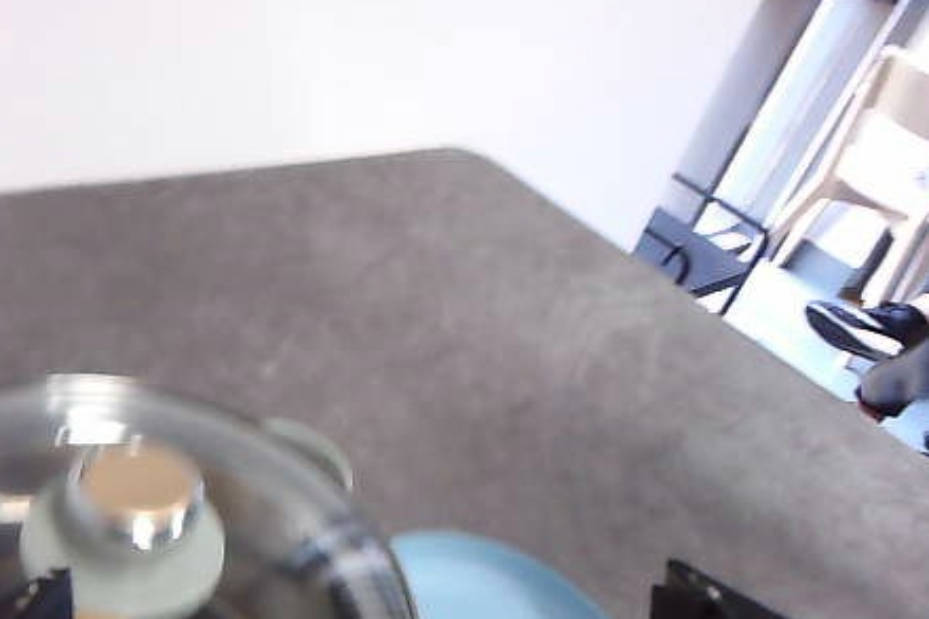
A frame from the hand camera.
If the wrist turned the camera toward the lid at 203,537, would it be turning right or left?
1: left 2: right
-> 1
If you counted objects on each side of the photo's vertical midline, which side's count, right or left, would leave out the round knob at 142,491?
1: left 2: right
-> 2
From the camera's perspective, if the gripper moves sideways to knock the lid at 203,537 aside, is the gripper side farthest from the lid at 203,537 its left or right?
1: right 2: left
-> 1
